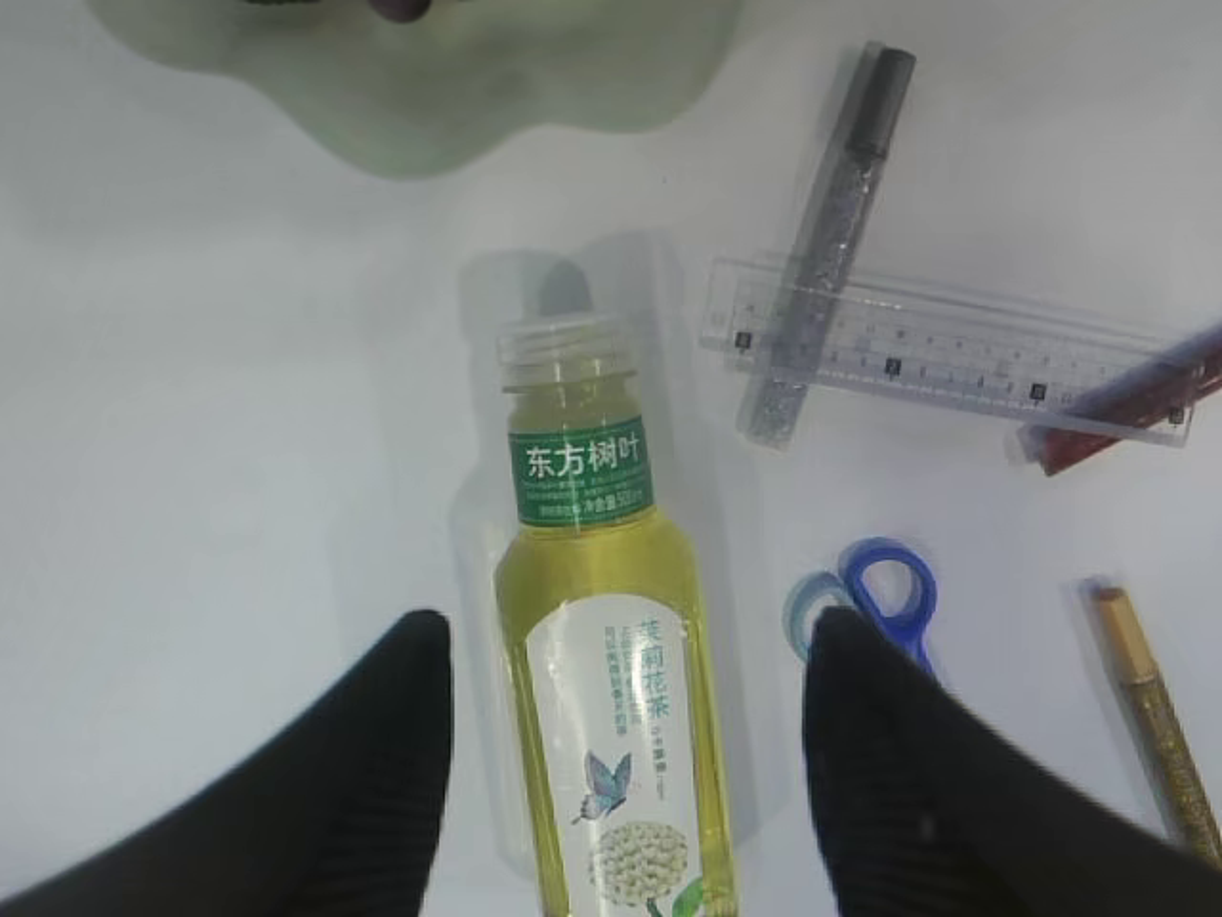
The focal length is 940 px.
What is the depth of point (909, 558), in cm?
32.4
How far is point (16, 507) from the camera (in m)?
0.29
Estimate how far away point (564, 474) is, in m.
0.26
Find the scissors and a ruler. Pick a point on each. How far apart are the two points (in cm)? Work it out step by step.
Scissors: pixel (821, 591), depth ≈ 32.5 cm
Ruler: pixel (1024, 362), depth ≈ 32.1 cm
Offset across the image ≈ 10.4 cm
Depth offset = 32.5 - 32.1 = 0.4 cm
Straight-line distance = √(offset across the image² + depth offset²) = √(10.4² + 0.4²) = 10.4 cm
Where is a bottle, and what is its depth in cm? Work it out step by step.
Pixel: (604, 629)
Edge pixels: (505, 637), (701, 609)
Size in pixels = √((701 - 505)² + (637 - 609)²) = 198 px
True size ≈ 5.6 cm
Depth = focal length × true size / size in pixels = 940 × 5.6 / 198 = 26.6 cm
